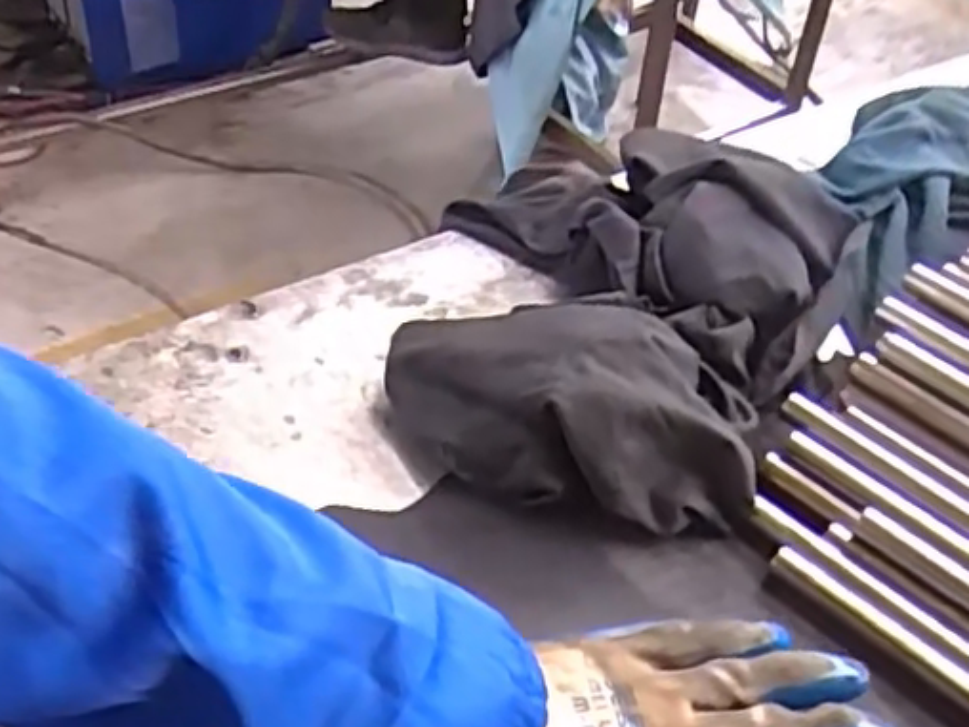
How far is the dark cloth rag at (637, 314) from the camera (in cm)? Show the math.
Edges: (682, 133), (528, 504)
Real span ≈ 20.1 cm
Span in pixels = √((682 − 528)² + (504 − 133)²) = 402 px
Focal length ≈ 1110 px
Depth = focal length × real span / span in pixels = 1110 × 20.1 / 402 = 55.5 cm
